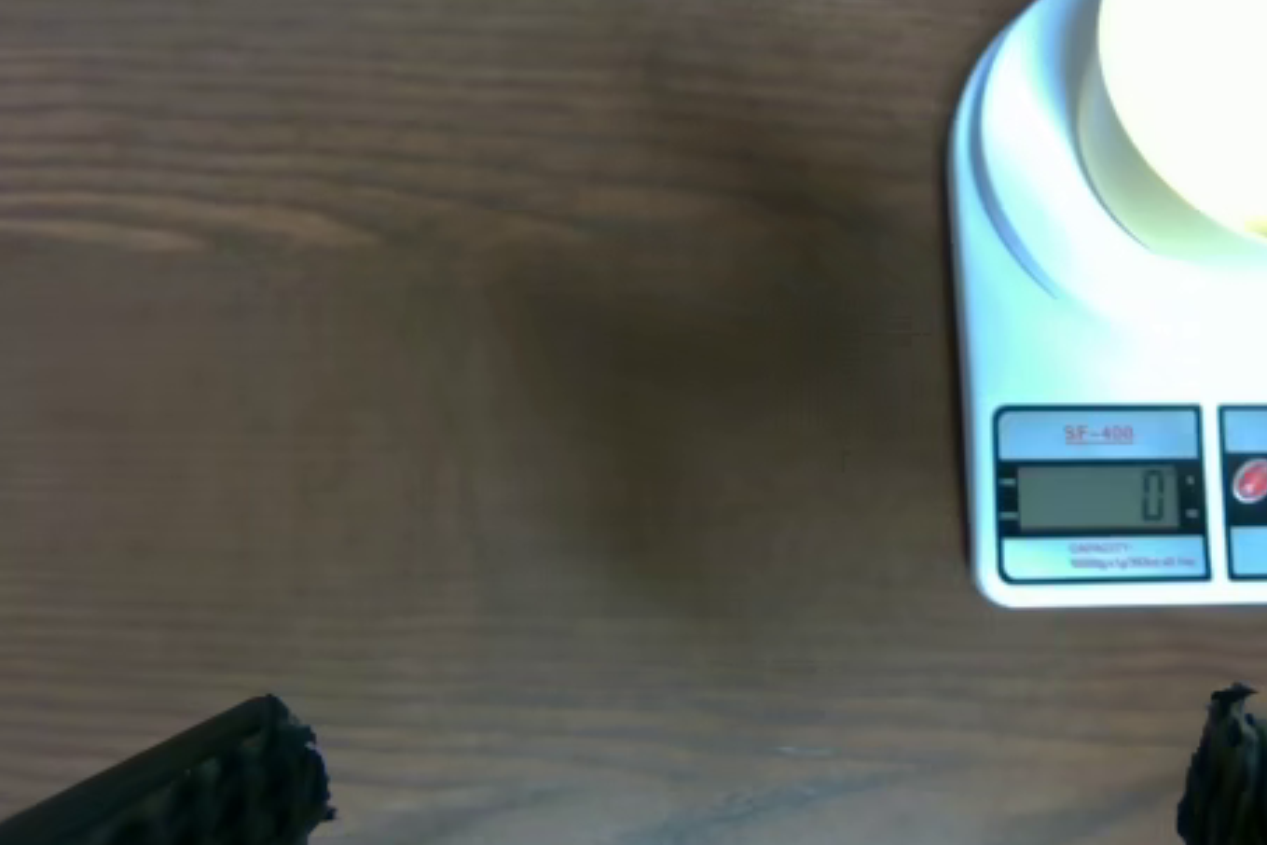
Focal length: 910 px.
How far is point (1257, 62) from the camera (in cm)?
29.0
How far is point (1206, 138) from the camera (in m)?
0.281
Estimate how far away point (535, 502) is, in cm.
29.4
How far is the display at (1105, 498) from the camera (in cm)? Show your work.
Real span ≈ 5.0 cm
Endpoints: (1019, 498), (1176, 498)
Span in pixels = 1176 − 1019 = 157 px
Depth = focal length × real span ÷ span in pixels = 910 × 5.0 ÷ 157 = 29.0 cm
